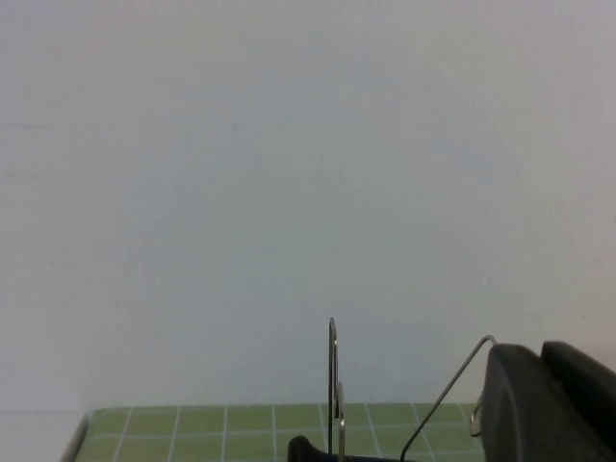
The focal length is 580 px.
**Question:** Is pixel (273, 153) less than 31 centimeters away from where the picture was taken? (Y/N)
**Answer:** N

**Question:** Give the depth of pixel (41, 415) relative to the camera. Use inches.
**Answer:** It's about 24.6 inches away.

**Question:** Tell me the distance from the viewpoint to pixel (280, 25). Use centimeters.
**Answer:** Approximately 50.9 centimeters.

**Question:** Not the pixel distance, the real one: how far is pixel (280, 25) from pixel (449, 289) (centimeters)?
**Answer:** approx 31.0 centimeters

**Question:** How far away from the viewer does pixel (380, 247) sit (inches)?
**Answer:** 23.1 inches from the camera.

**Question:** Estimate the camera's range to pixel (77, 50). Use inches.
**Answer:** Somewhere near 19.9 inches.

